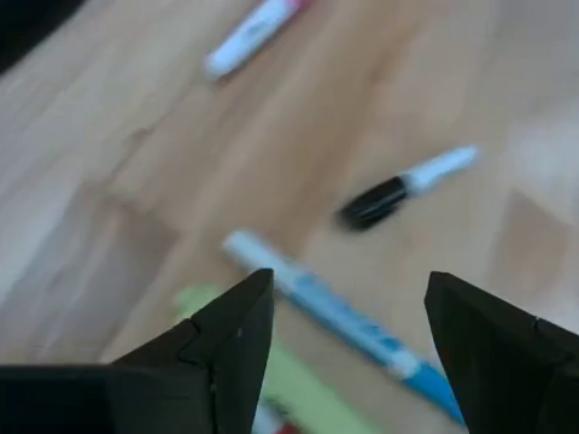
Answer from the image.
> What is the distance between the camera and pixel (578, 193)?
0.222 m.
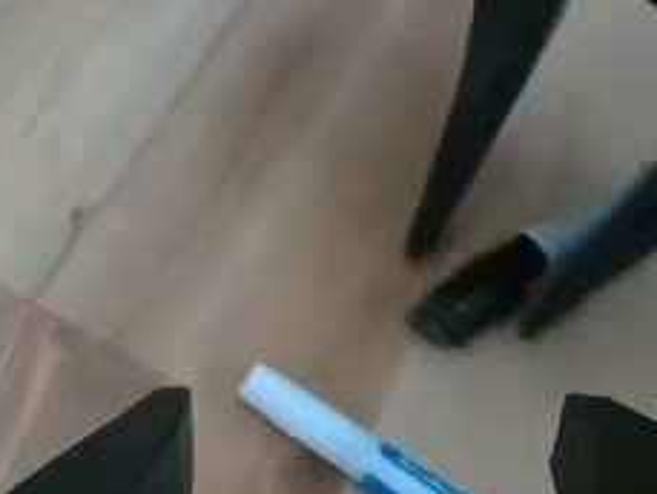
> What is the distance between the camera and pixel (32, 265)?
0.196 m.
